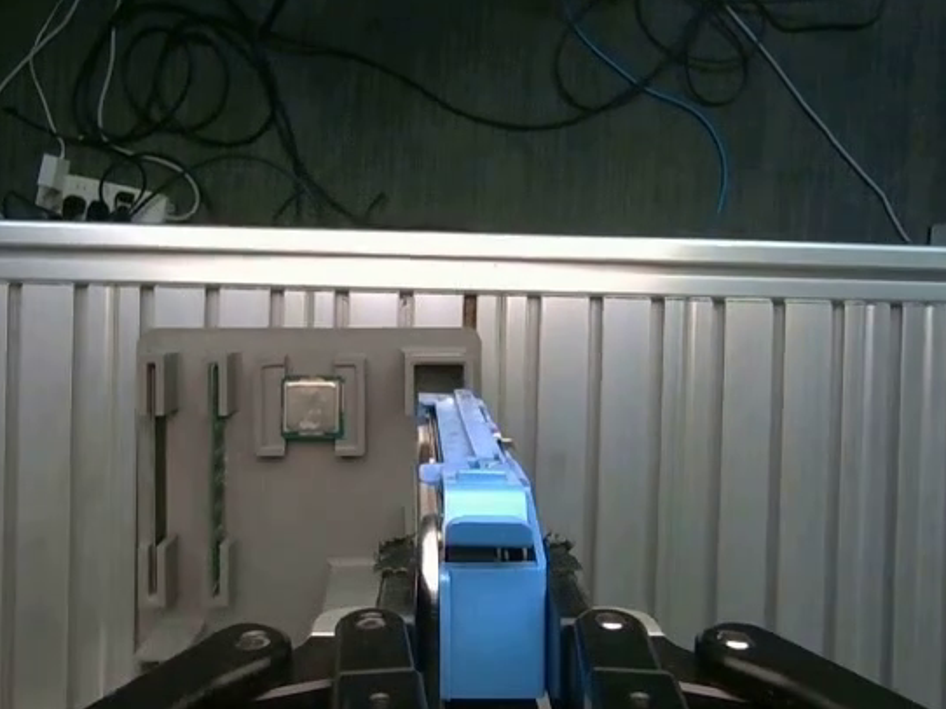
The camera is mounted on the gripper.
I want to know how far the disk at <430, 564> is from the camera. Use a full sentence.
The disk at <430, 564> appears at a camera distance of 13.6 centimetres.
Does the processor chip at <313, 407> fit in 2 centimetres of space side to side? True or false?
false
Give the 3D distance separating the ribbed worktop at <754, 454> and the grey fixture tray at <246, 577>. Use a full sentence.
The segment joining the ribbed worktop at <754, 454> and the grey fixture tray at <246, 577> has a length of 32.7 centimetres.
